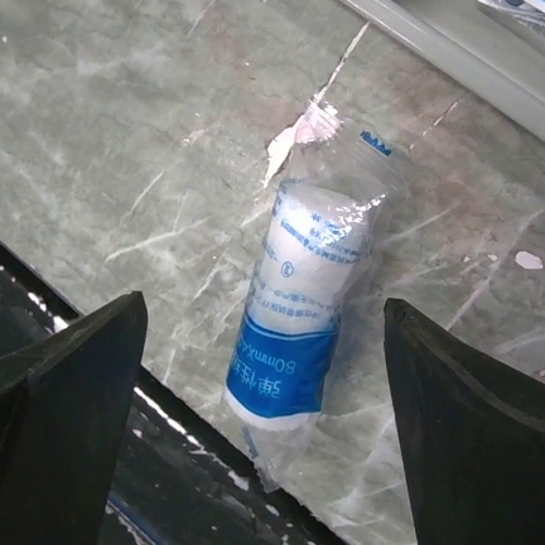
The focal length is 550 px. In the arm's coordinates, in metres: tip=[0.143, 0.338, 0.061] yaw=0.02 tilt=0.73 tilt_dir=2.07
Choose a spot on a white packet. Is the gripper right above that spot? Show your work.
White packet: at (341, 184)
Where the gripper would land: (287, 288)
Gap right in the image: about 0.007 m
Gap up in the image: about 0.028 m
Image right, in the arm's axes = (cos(yaw), sin(yaw)) = (cos(0.02), sin(0.02)) = (1.000, 0.020)
Image up, in the arm's axes = (-sin(yaw), cos(yaw)) = (-0.020, 1.000)
Move = gap right * image right + gap up * image up = 0.007 * (1.000, 0.020) + 0.028 * (-0.020, 1.000) = (0.006, 0.028) m
Goal = tip + move = (0.143, 0.338) + (0.006, 0.028) = (0.149, 0.366) m
Distance to move = sqrt(0.006^2 + 0.028^2) = 0.029 m
Lined up (within 0.02 m)? 0.029 >= 0.02, so no
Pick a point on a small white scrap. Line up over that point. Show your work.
Small white scrap: at (526, 260)
Where the gripper would land: (287, 288)
Gap right in the image: about 0.066 m
Gap up in the image: about 0.007 m
Image right, in the arm's axes = (cos(yaw), sin(yaw)) = (cos(0.02), sin(0.02)) = (1.000, 0.020)
Image up, in the arm's axes = (-sin(yaw), cos(yaw)) = (-0.020, 1.000)
Move = gap right * image right + gap up * image up = 0.066 * (1.000, 0.020) + 0.007 * (-0.020, 1.000) = (0.066, 0.008) m
Goal = tip + move = (0.143, 0.338) + (0.066, 0.008) = (0.209, 0.346) m
Distance to move = sqrt(0.066^2 + 0.008^2) = 0.066 m
Lined up before moving (within 0.02 m)? 0.066 >= 0.02, so no
